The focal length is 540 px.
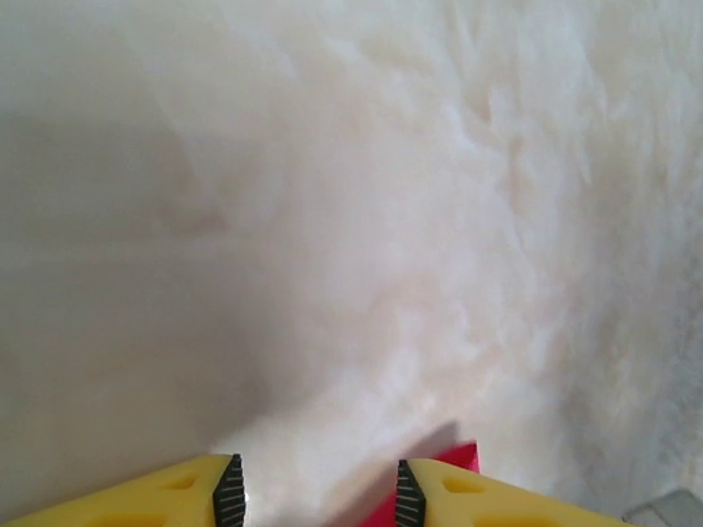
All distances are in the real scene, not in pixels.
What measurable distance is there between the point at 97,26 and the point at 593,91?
0.168 meters

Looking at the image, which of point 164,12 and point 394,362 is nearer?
point 164,12

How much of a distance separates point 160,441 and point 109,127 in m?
0.050

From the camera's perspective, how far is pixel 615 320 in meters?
0.227

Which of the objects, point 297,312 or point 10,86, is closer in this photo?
point 10,86

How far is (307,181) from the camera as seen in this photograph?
0.103m

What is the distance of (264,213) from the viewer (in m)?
0.097

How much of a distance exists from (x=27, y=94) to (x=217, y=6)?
0.111 feet

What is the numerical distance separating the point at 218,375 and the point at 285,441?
0.88 inches

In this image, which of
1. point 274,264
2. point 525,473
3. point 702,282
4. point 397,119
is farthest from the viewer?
point 702,282

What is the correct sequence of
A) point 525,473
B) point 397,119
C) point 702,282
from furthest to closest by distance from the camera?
point 702,282 → point 525,473 → point 397,119

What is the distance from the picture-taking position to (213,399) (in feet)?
0.300

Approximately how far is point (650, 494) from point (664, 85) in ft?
0.685

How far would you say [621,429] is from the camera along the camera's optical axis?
0.246 metres

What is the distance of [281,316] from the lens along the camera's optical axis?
0.101 meters

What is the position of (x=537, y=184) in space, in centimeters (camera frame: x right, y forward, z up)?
(5.7, 16.9, 2.4)

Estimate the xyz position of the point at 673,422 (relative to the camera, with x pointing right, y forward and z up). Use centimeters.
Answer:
(18.1, 30.8, -9.0)

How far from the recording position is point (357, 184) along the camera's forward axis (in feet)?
0.370

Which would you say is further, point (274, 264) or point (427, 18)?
point (427, 18)

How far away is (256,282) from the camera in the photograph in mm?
96

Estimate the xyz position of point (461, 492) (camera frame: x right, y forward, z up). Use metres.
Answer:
(0.016, 0.079, -0.034)

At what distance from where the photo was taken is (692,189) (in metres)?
0.289
